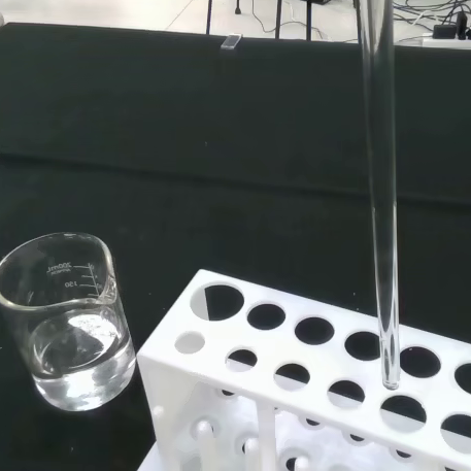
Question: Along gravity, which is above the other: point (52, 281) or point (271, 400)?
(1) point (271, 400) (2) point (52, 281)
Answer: 1

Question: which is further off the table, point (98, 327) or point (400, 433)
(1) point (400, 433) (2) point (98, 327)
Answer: 1

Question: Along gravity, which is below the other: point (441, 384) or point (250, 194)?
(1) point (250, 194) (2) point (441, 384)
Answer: 1

